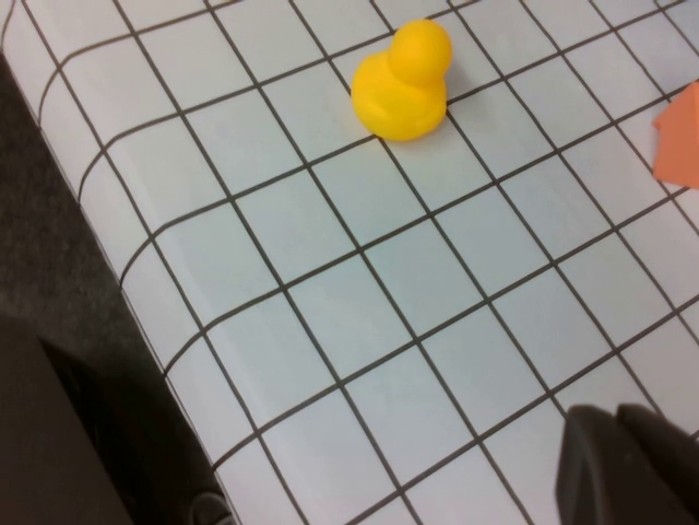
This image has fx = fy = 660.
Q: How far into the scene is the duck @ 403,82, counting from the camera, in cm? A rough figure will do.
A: 31 cm
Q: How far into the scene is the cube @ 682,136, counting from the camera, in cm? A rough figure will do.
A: 31 cm
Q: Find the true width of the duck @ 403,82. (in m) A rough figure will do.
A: 0.04 m
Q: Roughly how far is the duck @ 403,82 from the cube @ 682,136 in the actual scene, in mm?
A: 131 mm
